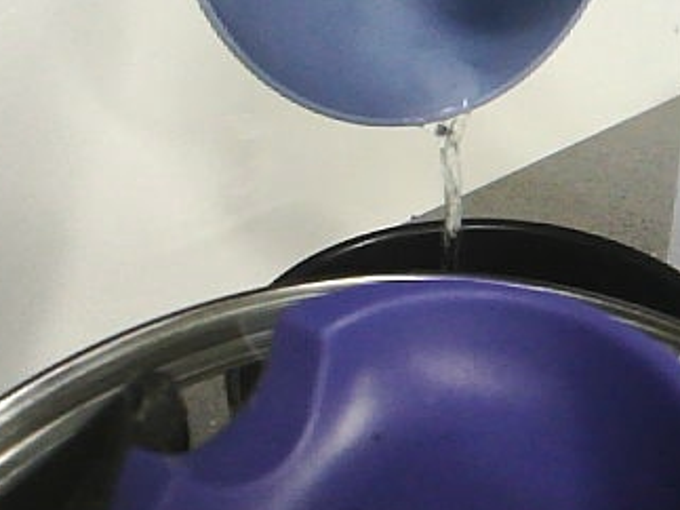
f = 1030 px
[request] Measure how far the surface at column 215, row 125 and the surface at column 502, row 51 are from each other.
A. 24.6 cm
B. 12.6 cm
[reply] A.
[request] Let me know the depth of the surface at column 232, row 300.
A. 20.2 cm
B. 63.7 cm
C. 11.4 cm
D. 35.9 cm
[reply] A.
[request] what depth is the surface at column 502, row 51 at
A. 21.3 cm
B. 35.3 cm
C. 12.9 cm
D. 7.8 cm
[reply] B.
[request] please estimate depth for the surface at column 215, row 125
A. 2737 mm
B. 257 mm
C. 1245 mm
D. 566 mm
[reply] D.
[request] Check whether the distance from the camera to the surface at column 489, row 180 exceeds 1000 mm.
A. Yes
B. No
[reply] B.
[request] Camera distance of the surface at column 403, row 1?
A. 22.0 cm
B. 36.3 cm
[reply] B.
